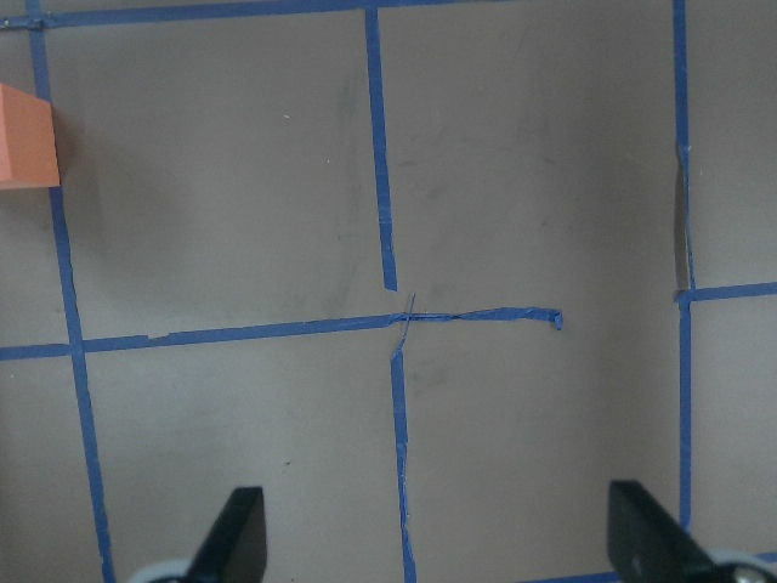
Query: Operator question: how far should I jog the arm left/right and up/down to center on the orange block, in centimeters? Roughly is fine.
Result: Left by 26cm, then up by 13cm.
